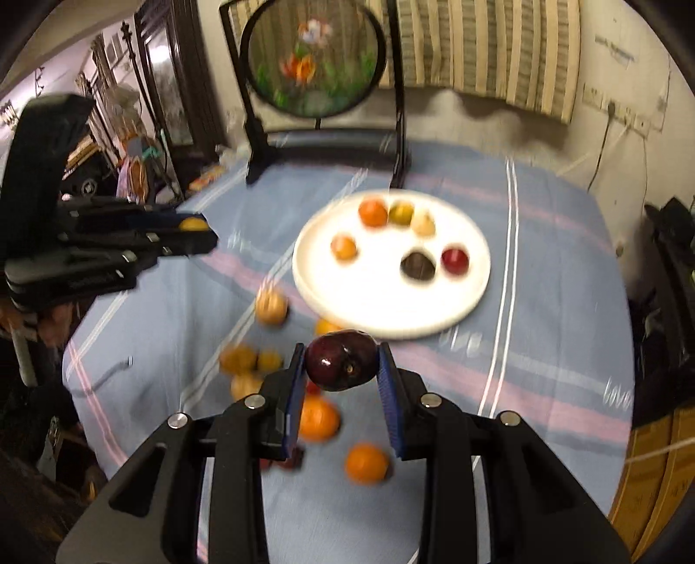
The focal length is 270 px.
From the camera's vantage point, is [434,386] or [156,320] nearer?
[434,386]

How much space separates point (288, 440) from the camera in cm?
6.9

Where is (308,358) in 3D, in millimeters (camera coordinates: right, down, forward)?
(-15, 32, 110)

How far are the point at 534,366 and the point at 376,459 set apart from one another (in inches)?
7.75

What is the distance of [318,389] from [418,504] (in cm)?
15.7

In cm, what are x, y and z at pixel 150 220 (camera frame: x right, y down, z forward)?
(-13.9, -4.5, 15.2)

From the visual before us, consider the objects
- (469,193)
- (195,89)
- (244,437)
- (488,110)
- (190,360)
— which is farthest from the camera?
(195,89)

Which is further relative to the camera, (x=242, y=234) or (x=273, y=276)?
(x=242, y=234)

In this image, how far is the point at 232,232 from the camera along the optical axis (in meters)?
0.454

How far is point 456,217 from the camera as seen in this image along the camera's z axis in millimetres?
365

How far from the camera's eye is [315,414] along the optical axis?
0.729 ft

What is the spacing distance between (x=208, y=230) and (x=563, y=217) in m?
0.534

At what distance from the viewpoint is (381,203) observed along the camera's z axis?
378 millimetres

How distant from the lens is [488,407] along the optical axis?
0.220 meters

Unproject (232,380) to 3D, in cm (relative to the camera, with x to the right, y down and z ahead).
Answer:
(-12.4, 10.8, 26.2)

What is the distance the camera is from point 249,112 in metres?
0.488

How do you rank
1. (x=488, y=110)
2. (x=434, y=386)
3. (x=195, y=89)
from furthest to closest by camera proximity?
(x=195, y=89) → (x=488, y=110) → (x=434, y=386)

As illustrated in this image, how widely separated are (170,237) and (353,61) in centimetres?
43.1

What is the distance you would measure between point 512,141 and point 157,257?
45.98 inches

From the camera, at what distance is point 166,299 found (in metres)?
0.374

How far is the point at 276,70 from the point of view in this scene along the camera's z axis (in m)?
0.393

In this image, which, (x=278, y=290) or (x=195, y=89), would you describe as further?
(x=195, y=89)

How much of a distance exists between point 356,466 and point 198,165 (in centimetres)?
185.7
